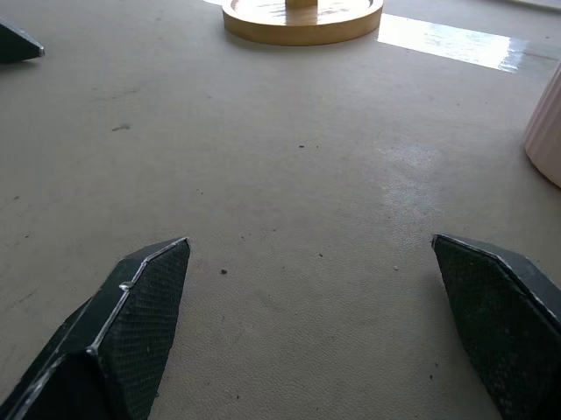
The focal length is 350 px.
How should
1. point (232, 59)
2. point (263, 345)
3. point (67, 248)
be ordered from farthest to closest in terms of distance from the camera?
point (232, 59)
point (67, 248)
point (263, 345)

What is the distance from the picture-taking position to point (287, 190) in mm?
140

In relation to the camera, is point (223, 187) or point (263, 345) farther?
point (223, 187)

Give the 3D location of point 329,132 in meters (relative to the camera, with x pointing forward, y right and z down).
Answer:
(0.167, 0.026, -0.037)

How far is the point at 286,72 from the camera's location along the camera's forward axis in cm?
21.1

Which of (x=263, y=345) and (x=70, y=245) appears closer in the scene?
(x=263, y=345)

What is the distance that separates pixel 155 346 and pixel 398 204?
0.310ft

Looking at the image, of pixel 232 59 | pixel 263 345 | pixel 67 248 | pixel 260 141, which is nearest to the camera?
pixel 263 345

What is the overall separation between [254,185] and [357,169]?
43 mm

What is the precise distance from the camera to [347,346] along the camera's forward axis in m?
0.092

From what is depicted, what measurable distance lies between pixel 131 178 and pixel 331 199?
0.080 metres

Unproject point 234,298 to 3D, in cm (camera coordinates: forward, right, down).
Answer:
(10.6, -1.3, 2.7)

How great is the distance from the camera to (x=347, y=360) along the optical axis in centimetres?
8.9

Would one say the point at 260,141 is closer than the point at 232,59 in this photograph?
Yes

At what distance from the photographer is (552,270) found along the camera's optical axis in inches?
4.12

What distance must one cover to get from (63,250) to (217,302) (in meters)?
0.065

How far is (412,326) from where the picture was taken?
95mm

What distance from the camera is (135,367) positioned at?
2.68 inches

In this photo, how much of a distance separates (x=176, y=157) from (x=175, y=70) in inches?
4.16

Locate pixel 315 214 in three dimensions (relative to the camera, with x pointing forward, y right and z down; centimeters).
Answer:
(12.9, 1.5, 0.2)

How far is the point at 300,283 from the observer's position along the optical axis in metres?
0.106

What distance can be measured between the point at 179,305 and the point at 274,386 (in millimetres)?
34

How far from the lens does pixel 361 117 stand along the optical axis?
0.171 meters
